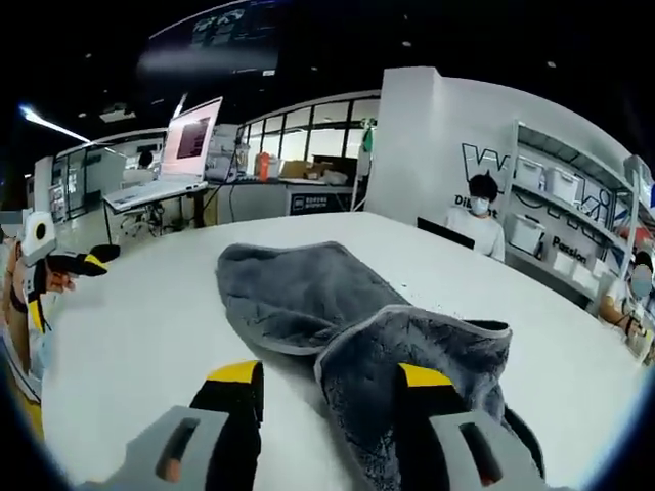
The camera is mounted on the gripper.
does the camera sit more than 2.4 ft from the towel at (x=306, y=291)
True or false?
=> False
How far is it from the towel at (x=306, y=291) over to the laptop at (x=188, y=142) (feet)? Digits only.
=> 1.9
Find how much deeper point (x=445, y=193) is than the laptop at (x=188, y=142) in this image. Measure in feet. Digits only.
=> 5.1
